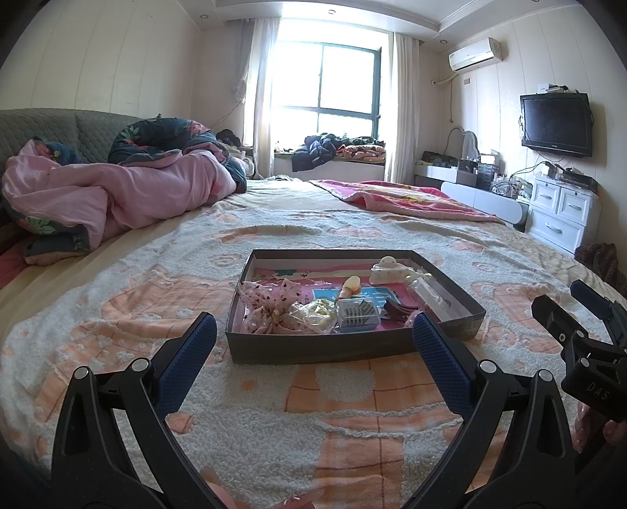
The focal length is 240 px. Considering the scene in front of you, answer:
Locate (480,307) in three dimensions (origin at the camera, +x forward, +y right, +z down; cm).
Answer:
(24.7, 21.3, 7.3)

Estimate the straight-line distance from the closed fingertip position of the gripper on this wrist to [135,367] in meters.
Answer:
0.094

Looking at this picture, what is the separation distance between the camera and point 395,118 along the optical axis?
2.547 meters

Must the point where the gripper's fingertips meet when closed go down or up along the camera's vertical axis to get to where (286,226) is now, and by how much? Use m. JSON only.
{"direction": "up", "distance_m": 0.093}

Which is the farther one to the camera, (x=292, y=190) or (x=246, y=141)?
(x=246, y=141)

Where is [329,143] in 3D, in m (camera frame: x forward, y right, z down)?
(2.762, 0.203, -1.294)

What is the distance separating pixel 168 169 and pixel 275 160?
219.2cm

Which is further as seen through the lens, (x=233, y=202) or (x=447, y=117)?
(x=447, y=117)

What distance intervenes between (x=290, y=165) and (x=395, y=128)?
137.6 cm

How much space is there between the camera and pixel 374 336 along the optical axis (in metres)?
0.214

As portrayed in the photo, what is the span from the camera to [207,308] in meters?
0.300

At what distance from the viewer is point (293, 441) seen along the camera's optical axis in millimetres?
135

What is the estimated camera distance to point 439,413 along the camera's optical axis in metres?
0.150

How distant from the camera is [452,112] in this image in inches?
94.90

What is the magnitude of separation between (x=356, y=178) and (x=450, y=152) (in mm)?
1385

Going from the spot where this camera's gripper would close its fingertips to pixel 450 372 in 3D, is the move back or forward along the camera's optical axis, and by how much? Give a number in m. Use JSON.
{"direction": "back", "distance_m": 0.063}

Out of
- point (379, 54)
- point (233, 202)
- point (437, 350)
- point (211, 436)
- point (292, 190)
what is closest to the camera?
point (437, 350)

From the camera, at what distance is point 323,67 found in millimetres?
2795

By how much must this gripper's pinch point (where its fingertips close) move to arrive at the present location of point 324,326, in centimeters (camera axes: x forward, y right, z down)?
(11.7, 1.2, 4.7)

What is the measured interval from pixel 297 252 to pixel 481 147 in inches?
107.19

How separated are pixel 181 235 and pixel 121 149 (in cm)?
71.8

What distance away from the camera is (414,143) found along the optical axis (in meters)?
2.675

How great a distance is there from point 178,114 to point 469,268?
2.920 meters

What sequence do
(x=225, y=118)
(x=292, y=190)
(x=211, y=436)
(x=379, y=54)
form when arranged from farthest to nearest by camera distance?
(x=379, y=54) → (x=225, y=118) → (x=292, y=190) → (x=211, y=436)

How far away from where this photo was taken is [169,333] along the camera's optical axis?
0.766 ft

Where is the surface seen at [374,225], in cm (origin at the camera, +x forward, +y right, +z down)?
(71.0, 18.6, -7.3)

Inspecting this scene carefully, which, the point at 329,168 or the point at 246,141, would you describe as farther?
the point at 329,168
